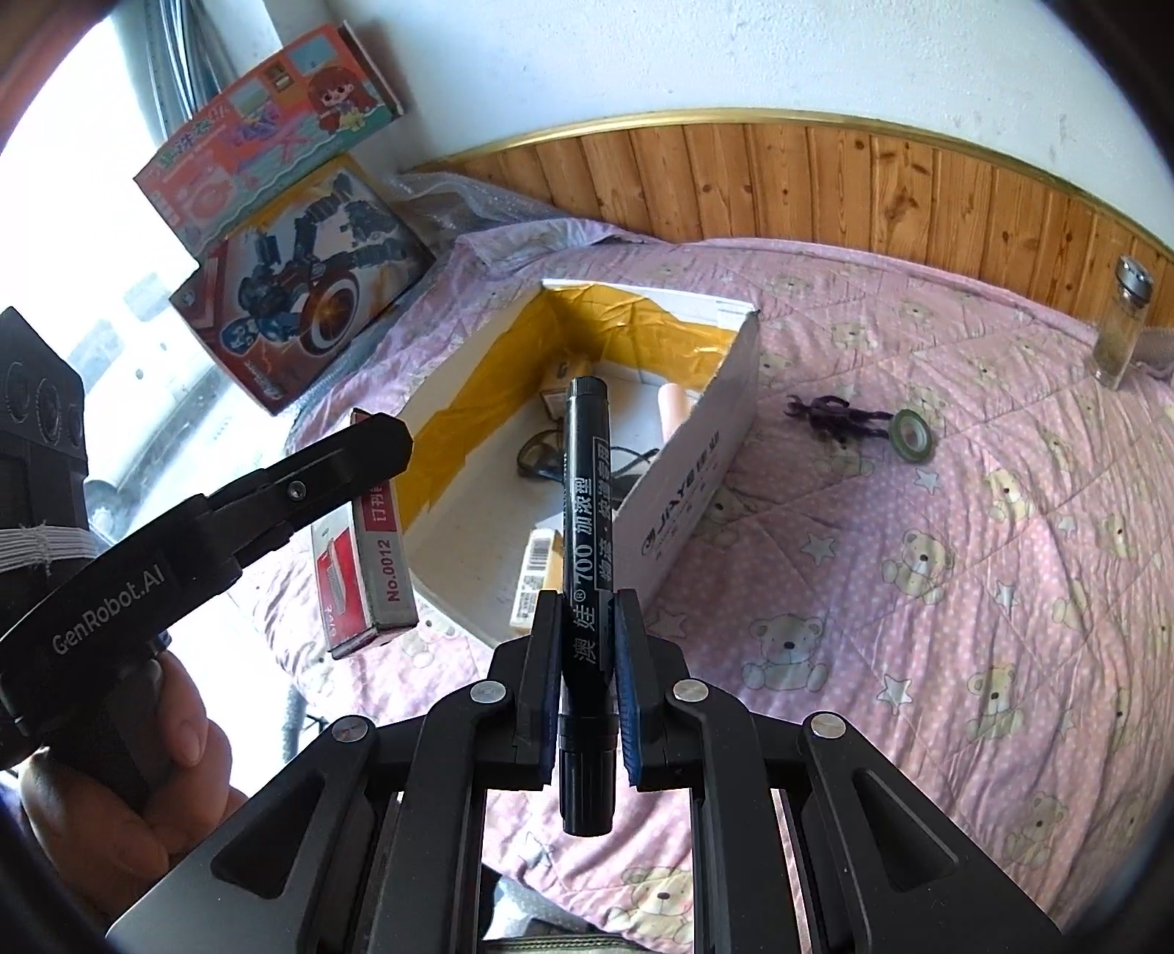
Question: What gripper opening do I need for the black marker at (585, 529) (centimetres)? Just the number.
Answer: 1.3

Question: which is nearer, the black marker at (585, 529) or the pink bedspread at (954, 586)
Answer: black marker

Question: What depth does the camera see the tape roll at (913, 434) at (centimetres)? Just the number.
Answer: 32.3

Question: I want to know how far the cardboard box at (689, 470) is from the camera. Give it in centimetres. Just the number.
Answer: 28.4

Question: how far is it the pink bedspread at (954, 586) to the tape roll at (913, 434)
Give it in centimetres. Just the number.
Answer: 14.3

